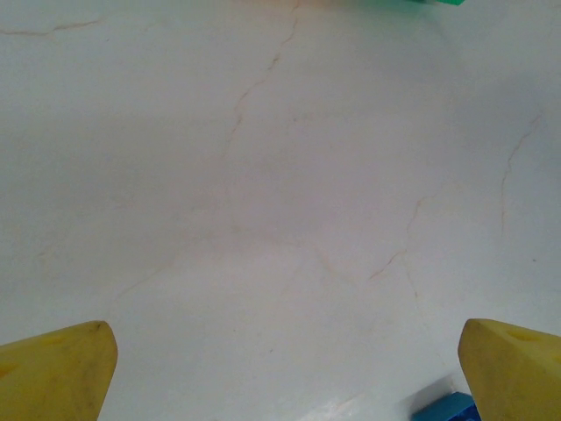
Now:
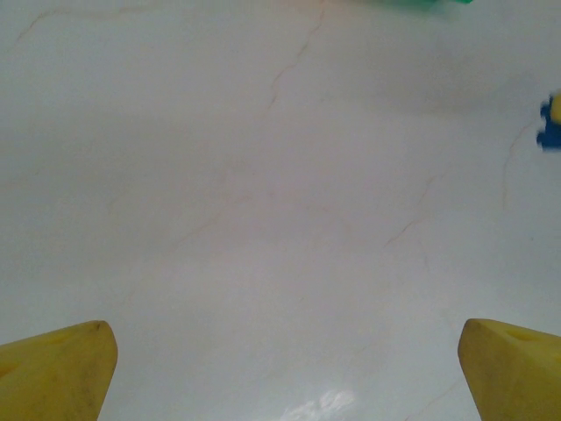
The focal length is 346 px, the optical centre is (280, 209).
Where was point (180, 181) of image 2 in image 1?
[126, 220]
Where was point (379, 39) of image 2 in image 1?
[361, 45]
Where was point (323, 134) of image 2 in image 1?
[298, 156]
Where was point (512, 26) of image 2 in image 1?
[508, 27]
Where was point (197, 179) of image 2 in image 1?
[148, 215]
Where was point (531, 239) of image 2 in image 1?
[533, 260]
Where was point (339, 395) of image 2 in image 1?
out of view
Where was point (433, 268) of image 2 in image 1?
[424, 302]
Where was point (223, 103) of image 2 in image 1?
[180, 126]
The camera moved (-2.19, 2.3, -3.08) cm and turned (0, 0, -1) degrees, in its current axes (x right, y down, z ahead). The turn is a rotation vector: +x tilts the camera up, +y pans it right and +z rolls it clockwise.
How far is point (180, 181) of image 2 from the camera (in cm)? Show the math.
In image 1: (126, 220)
Lens distortion: small
Without the rotation = (126, 220) rotated by (0, 0, 1) degrees = (126, 217)
Shift in x = 126 - 180 = -54 px
Pixels from centre = 126 - 280 = -154 px
Depth = (focal length × move right - pixels from centre × move ahead) / shift = (346 × (-2.19) - (-154) × (-3.08)) / (-54) = (-757.74 - 474.32) / (-54) = -1232.06 / (-54) = 22.8 cm
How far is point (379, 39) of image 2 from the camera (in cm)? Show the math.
In image 1: (361, 45)
Lens distortion: small
Without the rotation = (361, 45) rotated by (0, 0, 1) degrees = (364, 46)
Shift in x = 364 - 379 = -15 px
Pixels from centre = 364 - 280 = 84 px
Depth = (focal length × move right - pixels from centre × move ahead) / shift = (346 × (-2.19) - 84 × (-3.08)) / (-15) = (-757.74 - (-258.72)) / (-15) = -499.02 / (-15) = 33.3 cm
